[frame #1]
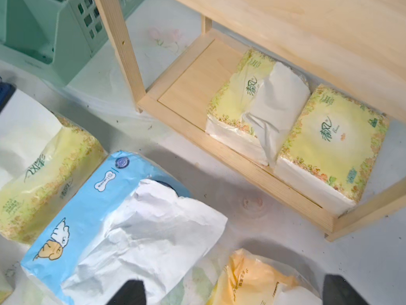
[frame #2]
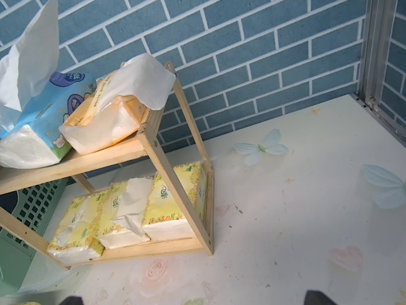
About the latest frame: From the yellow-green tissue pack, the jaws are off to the right as seen in the photo.
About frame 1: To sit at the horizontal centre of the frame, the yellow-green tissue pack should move right.
